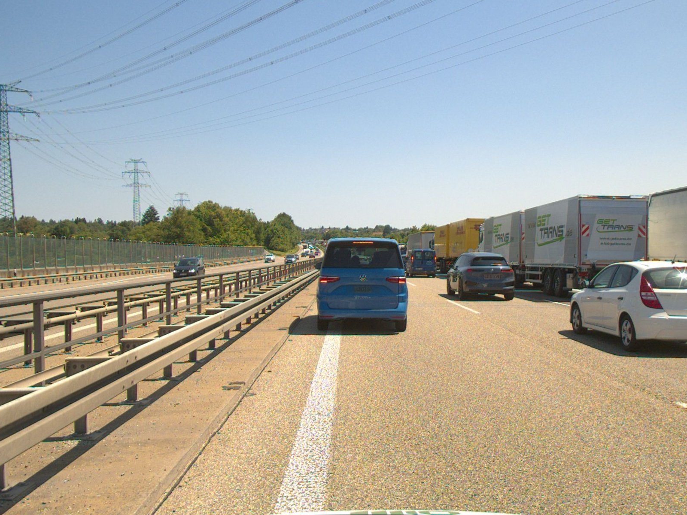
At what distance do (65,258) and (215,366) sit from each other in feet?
179

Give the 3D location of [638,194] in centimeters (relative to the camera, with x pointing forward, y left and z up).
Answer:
(2478, -1071, 218)

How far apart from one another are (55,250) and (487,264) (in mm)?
43428

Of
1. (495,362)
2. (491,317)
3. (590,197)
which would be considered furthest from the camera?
(590,197)

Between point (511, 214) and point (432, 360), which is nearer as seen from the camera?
point (432, 360)

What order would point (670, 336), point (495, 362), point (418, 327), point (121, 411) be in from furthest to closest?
point (418, 327)
point (670, 336)
point (495, 362)
point (121, 411)

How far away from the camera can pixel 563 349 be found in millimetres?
11684

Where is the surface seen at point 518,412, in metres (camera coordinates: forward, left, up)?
(6.84, -1.73, -1.47)

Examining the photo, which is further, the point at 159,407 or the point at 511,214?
the point at 511,214

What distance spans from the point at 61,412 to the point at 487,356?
7.68 metres

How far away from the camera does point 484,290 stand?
2475cm

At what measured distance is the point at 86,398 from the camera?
15.3ft

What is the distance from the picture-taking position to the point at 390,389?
8088mm

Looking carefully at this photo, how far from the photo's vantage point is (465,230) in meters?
48.7

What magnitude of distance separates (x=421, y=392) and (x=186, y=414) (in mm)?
2732

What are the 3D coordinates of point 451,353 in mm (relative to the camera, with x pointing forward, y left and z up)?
(11177, -1752, -1489)

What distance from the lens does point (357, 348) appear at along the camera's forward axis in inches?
458

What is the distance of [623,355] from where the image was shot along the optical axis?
1104 cm

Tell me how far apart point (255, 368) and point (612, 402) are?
4357 mm

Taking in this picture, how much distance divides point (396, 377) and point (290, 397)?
5.73 ft

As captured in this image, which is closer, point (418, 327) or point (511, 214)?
point (418, 327)

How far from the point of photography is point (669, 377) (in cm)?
894

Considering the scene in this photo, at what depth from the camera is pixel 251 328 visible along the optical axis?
14038 mm
